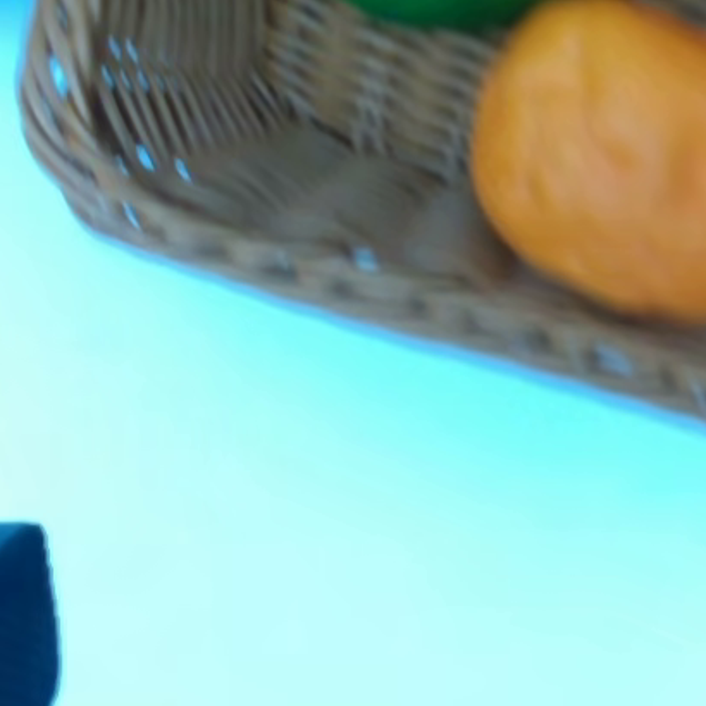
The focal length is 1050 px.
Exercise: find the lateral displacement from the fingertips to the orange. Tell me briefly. For the orange: 1.9 inches to the right.
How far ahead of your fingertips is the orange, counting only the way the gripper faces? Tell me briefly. Looks like 3.5 inches.
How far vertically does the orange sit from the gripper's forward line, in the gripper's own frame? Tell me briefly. Target offset 1.0 inches up.
